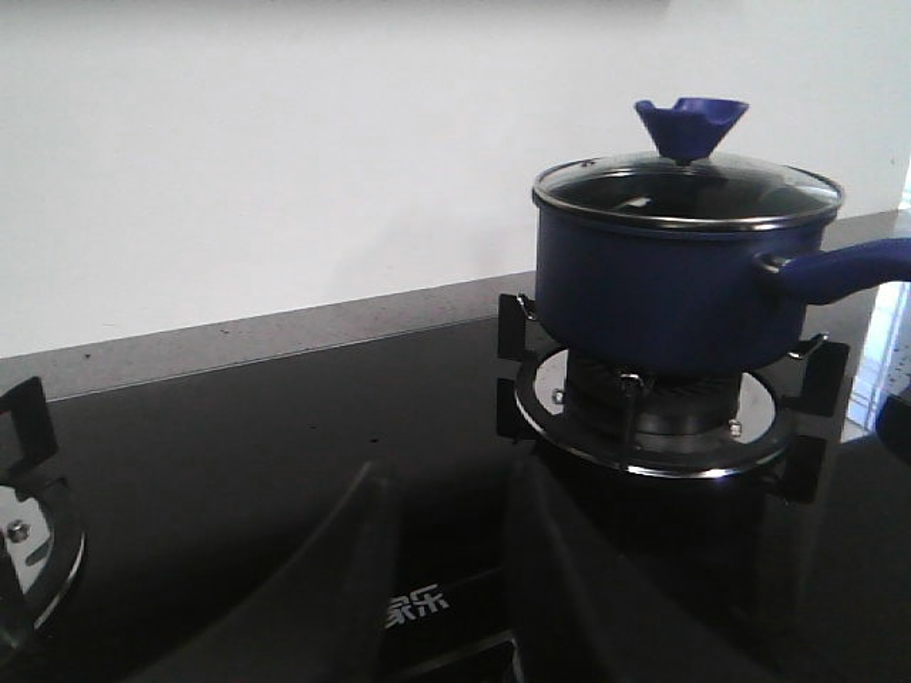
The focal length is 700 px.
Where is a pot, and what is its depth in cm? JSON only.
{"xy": [681, 262], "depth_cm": 34.3}
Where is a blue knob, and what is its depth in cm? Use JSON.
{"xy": [685, 131], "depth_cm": 37.5}
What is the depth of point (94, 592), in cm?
33.2
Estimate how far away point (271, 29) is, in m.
0.527
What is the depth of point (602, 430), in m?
0.426
